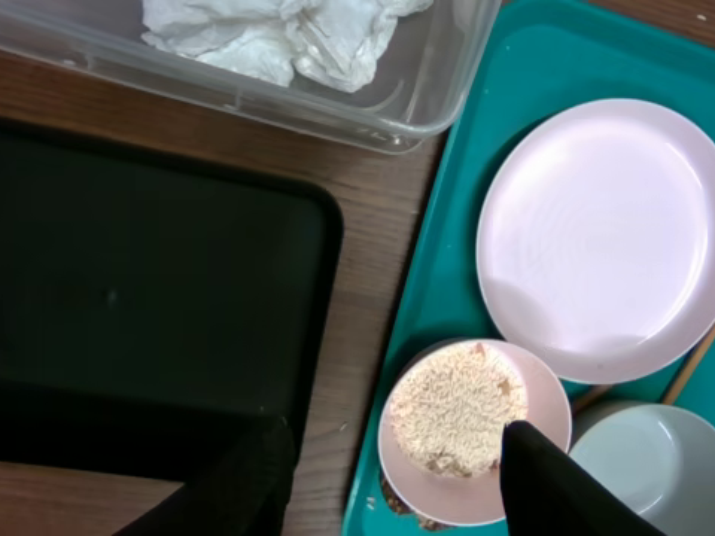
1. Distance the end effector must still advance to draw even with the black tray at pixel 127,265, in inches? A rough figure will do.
Approximately 8 inches.
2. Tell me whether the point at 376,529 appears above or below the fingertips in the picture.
Below.
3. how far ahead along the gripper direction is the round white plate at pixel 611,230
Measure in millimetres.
Approximately 238 millimetres.
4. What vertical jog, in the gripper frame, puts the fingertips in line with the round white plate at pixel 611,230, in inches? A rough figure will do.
Down 2 inches.
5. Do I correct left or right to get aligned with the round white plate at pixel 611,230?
Right.
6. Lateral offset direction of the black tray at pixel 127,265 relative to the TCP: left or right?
Left.
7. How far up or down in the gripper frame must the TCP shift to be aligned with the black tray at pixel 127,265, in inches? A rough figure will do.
Down 2 inches.
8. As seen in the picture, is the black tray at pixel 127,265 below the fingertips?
No.
